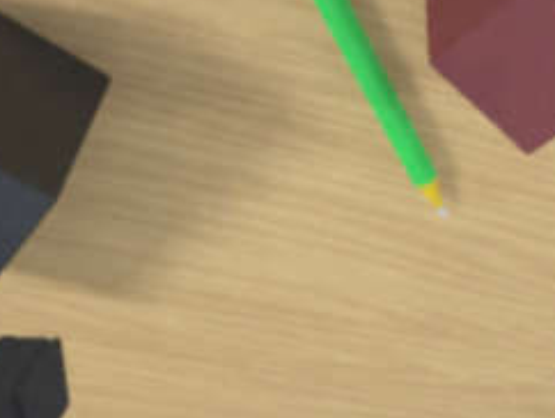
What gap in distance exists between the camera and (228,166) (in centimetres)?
29.4

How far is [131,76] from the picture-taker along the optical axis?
27.3 centimetres

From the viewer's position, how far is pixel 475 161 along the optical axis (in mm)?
281

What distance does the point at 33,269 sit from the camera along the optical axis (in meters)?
0.338

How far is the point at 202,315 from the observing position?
348 millimetres

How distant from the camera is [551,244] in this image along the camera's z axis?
303mm

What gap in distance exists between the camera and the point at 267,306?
1.118 feet
